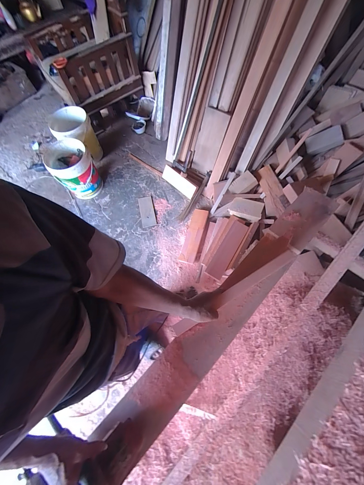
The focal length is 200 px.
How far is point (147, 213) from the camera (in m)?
1.627
